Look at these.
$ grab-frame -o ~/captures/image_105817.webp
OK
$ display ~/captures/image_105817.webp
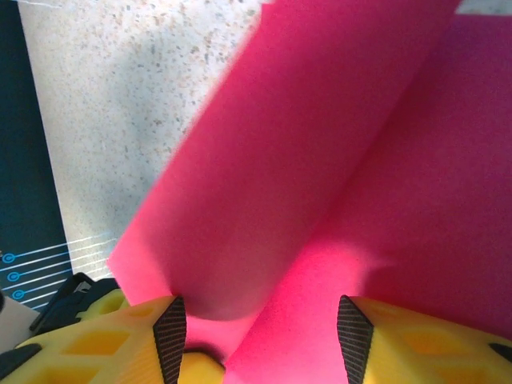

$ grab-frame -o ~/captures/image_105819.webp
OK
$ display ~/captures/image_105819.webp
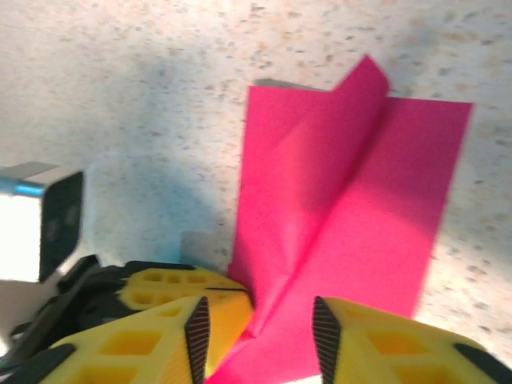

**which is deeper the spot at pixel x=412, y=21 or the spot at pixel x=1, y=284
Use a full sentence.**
Of the two, the spot at pixel x=412, y=21 and the spot at pixel x=1, y=284, the farther is the spot at pixel x=1, y=284.

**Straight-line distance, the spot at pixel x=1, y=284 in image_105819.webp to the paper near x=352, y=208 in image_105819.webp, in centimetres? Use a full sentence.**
Measured in 3D, the distance from the spot at pixel x=1, y=284 in image_105819.webp to the paper near x=352, y=208 in image_105819.webp is 16.2 cm.

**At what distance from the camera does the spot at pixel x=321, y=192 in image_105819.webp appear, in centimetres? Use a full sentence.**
The spot at pixel x=321, y=192 in image_105819.webp is at a depth of 13.5 cm.

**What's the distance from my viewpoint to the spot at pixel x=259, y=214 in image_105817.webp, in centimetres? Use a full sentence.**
Relative to the camera, the spot at pixel x=259, y=214 in image_105817.webp sits at a depth of 8.5 cm.

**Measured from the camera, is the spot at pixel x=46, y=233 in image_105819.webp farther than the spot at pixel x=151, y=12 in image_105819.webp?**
No.

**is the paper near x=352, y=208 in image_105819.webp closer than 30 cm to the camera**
Yes.

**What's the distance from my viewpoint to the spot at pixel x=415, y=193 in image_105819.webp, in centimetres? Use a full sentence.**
From where the picture was taken, the spot at pixel x=415, y=193 in image_105819.webp is about 11.8 cm away.

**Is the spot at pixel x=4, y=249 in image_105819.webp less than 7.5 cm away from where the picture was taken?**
No.

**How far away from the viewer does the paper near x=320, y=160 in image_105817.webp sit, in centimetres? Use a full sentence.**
The camera is separated from the paper near x=320, y=160 in image_105817.webp by 7.9 cm.

